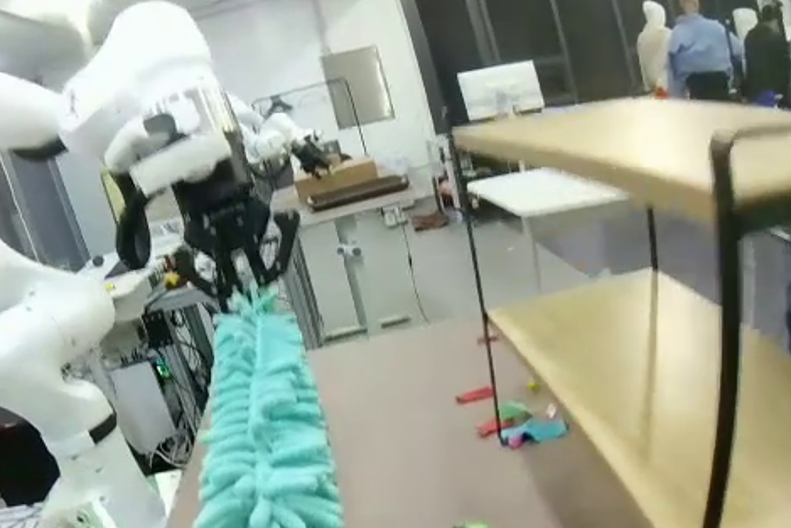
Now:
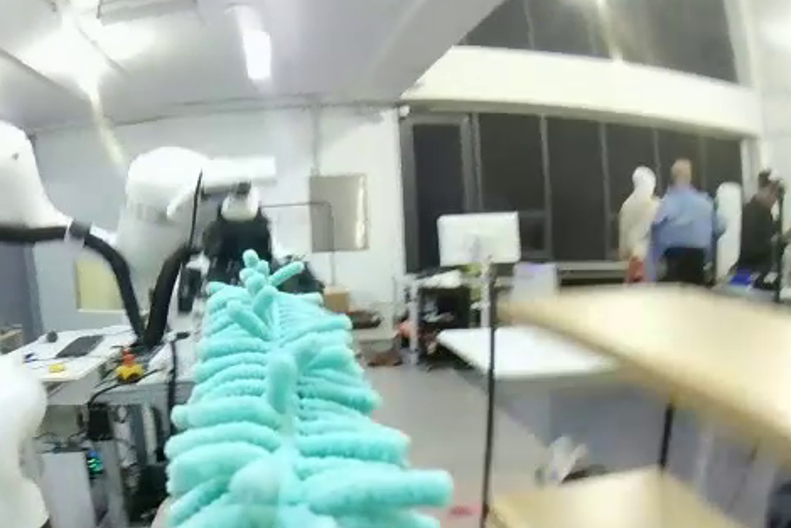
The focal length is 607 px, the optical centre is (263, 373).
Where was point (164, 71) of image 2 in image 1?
out of view
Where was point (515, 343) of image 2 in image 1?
[540, 184]
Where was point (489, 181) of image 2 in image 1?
[502, 33]
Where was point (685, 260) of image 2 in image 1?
[708, 85]
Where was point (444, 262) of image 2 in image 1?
[472, 117]
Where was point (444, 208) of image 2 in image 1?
[461, 66]
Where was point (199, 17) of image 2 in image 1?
out of view
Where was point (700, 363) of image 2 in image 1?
[595, 143]
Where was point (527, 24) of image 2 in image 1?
out of view
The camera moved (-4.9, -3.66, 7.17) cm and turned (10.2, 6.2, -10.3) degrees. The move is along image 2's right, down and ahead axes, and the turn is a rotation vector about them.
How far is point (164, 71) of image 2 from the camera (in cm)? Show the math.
Same point in image 1: out of view, so can't triangulate
Depth ≈ 438.2 cm
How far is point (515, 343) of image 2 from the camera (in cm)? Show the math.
Same point in image 1: (540, 184)
Lens distortion: too large to triangulate
Depth ≈ 188.4 cm
